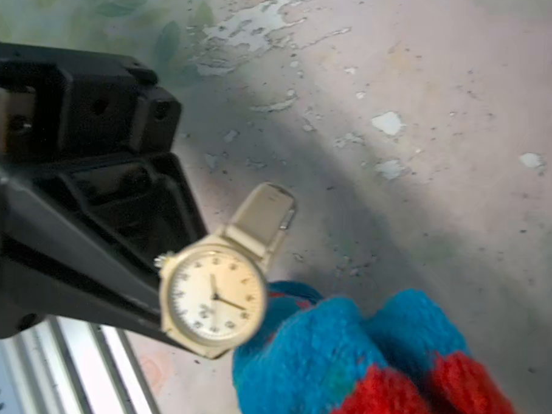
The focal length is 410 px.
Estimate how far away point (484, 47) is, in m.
0.311
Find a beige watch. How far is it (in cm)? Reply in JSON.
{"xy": [215, 290], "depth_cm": 12.3}
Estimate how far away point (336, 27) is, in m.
0.345
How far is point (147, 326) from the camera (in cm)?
13.7
